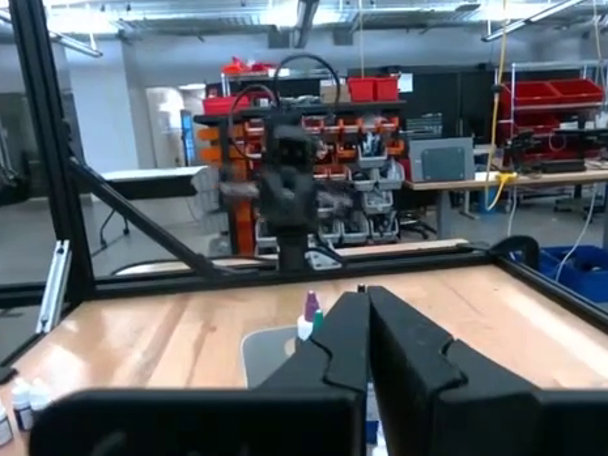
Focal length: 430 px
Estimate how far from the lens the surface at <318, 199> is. The depth is 585 millimetres.
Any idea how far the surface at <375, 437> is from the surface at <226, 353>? Roughly 243 millimetres.
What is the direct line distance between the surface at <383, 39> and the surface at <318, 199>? Around 4624 millimetres.
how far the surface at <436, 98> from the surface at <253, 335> Looks like 4106 millimetres.
